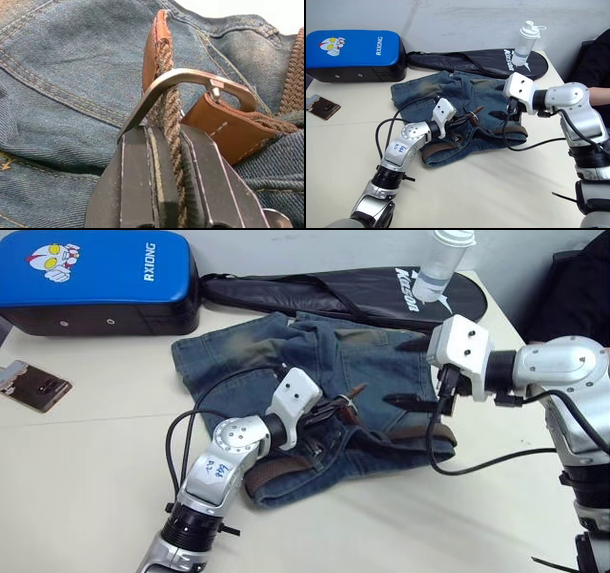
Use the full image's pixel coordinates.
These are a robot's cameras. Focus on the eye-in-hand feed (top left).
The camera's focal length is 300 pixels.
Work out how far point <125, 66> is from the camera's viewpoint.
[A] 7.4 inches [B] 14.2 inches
[A] 7.4 inches
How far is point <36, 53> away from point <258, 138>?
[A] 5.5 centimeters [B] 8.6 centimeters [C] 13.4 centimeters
[C] 13.4 centimeters
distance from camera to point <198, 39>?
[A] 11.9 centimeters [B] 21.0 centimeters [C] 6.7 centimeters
[B] 21.0 centimeters
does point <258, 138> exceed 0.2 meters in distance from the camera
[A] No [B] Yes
[A] No
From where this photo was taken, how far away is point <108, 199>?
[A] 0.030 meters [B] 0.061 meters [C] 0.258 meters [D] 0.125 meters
[B] 0.061 meters
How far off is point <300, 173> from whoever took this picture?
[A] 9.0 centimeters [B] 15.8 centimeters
[A] 9.0 centimeters
